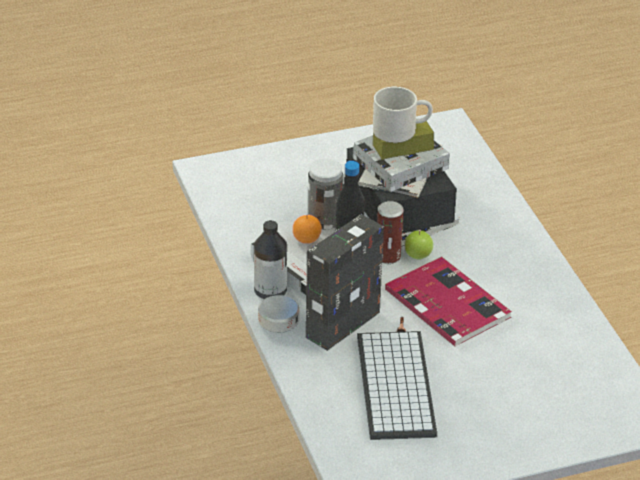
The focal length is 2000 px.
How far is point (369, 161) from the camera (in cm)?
429.7
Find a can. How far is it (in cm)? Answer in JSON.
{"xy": [391, 230], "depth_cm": 419.8}
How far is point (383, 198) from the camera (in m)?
4.26
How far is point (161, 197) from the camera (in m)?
5.61
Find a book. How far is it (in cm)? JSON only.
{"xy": [448, 301], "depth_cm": 414.1}
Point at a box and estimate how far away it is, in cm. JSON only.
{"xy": [344, 281], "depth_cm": 397.0}
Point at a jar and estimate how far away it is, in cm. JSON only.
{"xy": [324, 191], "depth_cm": 427.8}
